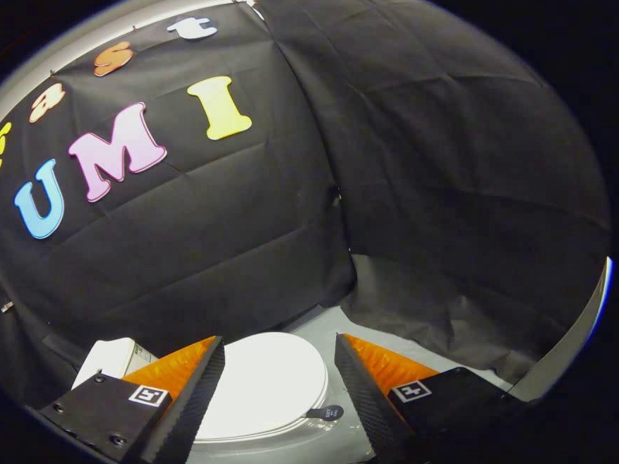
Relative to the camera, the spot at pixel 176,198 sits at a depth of 26.9 in.
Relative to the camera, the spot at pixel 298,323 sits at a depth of 43.9 in.
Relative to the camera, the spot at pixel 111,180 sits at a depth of 22.1 in.
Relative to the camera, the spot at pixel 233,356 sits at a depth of 20.4 in.
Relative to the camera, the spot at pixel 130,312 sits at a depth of 26.6 in.
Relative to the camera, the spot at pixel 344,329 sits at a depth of 39.8 in.
